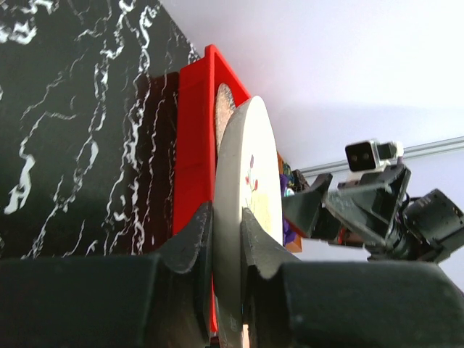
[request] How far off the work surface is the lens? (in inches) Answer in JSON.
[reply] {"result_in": 10.1}
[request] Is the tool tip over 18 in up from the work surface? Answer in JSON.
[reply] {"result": false}
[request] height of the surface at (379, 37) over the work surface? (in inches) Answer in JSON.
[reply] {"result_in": 13.6}
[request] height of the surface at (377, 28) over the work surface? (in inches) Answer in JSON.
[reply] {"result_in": 13.5}
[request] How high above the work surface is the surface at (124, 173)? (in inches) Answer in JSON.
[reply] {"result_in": 0.0}
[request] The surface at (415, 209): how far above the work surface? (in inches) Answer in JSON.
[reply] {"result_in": 12.4}
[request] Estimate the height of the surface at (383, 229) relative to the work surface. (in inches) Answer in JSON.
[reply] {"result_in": 10.6}
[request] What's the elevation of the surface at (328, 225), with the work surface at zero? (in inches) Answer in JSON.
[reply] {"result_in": 8.3}
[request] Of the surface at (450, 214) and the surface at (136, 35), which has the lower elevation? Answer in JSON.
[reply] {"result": "surface at (136, 35)"}
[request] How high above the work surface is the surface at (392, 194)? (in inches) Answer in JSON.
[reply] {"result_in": 11.3}
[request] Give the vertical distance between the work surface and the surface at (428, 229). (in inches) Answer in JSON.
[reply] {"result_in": 12.8}
